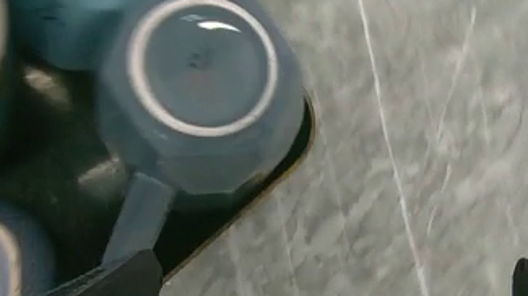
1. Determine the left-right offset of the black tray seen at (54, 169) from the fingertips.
Left 13.5 cm.
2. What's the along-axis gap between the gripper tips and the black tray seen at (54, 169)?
11.1 cm.
